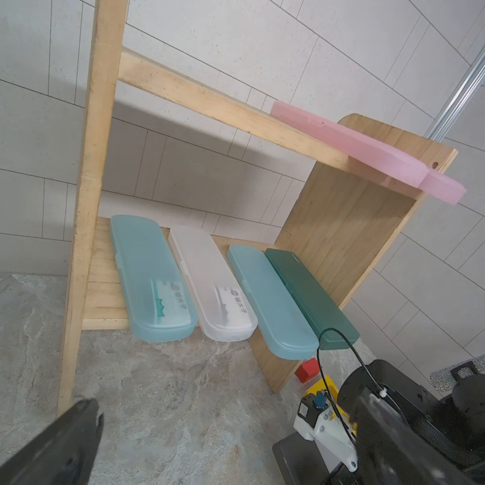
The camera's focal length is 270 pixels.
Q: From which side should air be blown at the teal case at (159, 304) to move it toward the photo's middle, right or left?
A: Left.
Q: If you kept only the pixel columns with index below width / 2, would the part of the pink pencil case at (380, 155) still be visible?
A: No.
